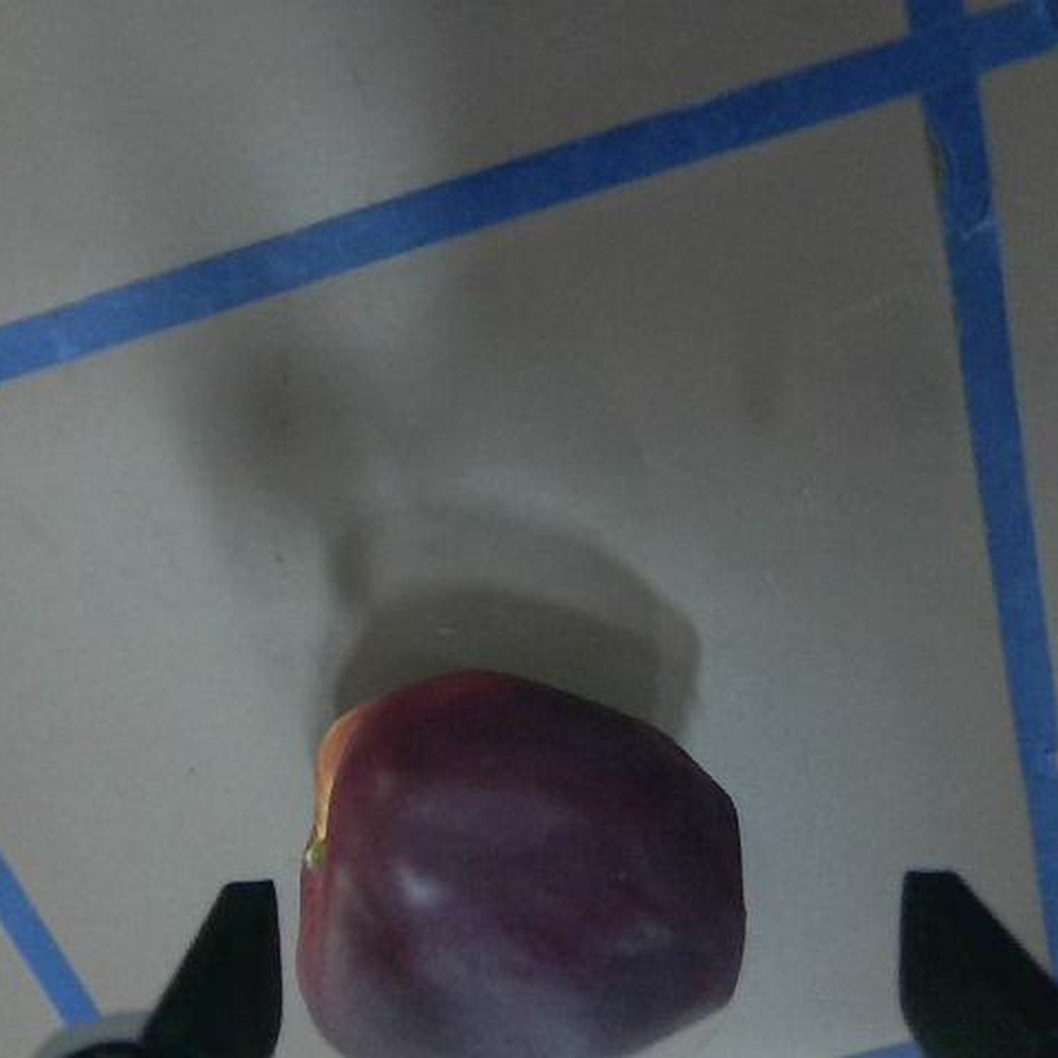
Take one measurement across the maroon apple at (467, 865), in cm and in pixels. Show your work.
Real size ≈ 7.6 cm
Edge pixels: (305, 865), (739, 865)
Size in the image = 739 − 305 = 434 px
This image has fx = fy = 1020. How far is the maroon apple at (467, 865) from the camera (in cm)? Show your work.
Distance from the camera = focal length × real size / size in the image = 1020 × 7.6 / 434 = 17.9 cm
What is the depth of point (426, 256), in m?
0.170
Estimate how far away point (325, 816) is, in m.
0.181
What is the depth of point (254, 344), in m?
0.173
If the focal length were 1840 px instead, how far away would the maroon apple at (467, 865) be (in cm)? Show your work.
Distance from the camera = focal length × real size / size in the image = 1840 × 7.6 / 434 = 32.2 cm
